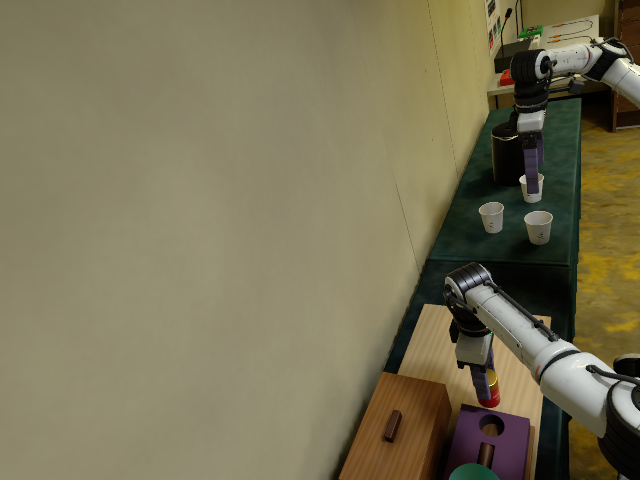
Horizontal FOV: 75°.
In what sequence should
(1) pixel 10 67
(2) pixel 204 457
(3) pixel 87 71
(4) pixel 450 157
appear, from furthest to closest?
(4) pixel 450 157, (2) pixel 204 457, (3) pixel 87 71, (1) pixel 10 67

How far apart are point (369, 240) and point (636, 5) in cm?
267.5

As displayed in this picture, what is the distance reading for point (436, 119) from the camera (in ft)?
5.054

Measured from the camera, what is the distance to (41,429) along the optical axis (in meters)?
0.443

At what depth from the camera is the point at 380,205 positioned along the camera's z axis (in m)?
1.145

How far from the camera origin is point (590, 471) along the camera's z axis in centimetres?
139.6

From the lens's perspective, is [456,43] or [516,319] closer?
[516,319]

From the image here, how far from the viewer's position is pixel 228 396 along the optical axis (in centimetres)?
67.4

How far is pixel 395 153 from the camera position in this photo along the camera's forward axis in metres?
1.226

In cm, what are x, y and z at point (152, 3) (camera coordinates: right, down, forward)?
(-21.8, -30.8, 54.5)

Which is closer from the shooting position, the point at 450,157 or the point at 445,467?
the point at 445,467

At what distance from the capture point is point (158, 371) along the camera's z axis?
563 mm

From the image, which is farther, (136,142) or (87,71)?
(136,142)

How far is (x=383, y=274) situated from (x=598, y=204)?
76.56 inches

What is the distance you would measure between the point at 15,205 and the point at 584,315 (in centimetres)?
211.8

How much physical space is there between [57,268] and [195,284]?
0.631 ft

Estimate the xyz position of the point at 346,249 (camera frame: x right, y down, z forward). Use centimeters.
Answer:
(6.3, 2.2, 99.0)

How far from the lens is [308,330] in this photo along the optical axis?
0.862 m

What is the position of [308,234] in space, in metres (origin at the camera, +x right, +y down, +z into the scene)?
(-0.023, -0.011, 0.856)

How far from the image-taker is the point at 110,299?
1.656ft

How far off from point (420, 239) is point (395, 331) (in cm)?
34.2

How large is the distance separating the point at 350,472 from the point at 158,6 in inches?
32.44

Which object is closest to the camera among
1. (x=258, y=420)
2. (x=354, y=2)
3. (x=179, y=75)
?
(x=179, y=75)
